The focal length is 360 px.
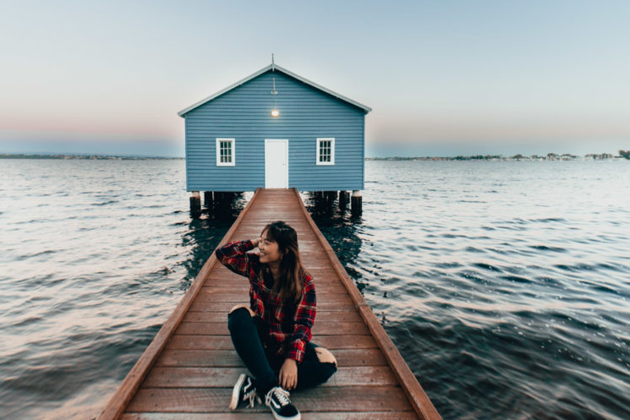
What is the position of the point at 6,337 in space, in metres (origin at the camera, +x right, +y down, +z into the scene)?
(-5.39, 2.23, 5.68)

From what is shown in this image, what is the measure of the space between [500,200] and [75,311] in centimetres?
3021

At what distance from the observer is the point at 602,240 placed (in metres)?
15.3

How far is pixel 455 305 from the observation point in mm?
7954

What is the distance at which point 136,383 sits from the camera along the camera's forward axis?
2815 millimetres

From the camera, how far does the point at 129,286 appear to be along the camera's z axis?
8491 mm

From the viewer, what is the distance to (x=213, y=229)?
15.5 meters

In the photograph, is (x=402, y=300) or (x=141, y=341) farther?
(x=402, y=300)

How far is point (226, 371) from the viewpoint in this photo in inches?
127

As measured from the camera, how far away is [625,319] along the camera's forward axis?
7.59m

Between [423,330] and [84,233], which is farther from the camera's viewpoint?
[84,233]

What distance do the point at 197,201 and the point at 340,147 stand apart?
782cm

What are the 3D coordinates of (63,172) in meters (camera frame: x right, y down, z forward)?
(-54.81, -8.10, 71.70)

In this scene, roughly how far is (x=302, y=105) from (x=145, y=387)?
15.6 metres

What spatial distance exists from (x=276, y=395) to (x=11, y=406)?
3.97 m

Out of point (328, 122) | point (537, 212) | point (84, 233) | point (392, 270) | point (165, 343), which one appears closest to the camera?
point (165, 343)

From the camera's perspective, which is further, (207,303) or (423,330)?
(423,330)

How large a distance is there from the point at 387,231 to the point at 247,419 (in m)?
14.0

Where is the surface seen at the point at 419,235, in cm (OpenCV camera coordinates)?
(425, 105, 1552)

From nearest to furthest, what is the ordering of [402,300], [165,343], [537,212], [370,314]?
[165,343]
[370,314]
[402,300]
[537,212]

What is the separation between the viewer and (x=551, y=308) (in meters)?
8.05

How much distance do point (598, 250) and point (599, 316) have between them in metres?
7.18

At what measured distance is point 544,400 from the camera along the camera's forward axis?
4.90 meters
